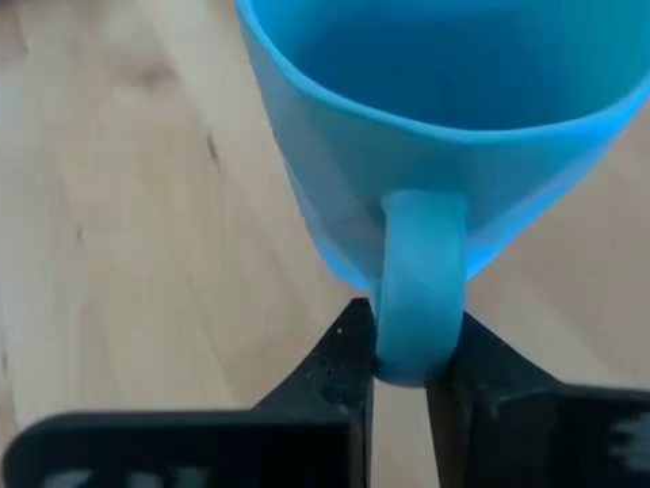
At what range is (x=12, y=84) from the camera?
0.358 m

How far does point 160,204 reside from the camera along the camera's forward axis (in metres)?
0.268

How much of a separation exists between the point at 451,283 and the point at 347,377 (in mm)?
24

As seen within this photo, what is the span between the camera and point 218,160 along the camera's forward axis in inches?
10.85

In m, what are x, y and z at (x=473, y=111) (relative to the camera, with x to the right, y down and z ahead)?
(0.051, -0.045, 0.148)

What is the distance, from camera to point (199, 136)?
0.290m

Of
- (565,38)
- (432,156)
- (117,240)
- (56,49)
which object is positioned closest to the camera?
(432,156)

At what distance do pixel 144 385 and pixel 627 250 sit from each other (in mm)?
235

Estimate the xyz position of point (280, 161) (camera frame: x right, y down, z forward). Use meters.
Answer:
(-0.026, -0.049, 0.265)

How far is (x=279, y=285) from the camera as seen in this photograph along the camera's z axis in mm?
225

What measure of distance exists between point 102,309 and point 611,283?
25.1 cm

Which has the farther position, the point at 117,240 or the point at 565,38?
the point at 117,240

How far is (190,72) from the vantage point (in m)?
0.324

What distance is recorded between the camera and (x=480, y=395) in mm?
63

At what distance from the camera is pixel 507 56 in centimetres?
13.4

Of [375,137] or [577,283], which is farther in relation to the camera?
[577,283]

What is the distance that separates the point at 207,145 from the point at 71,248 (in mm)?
100
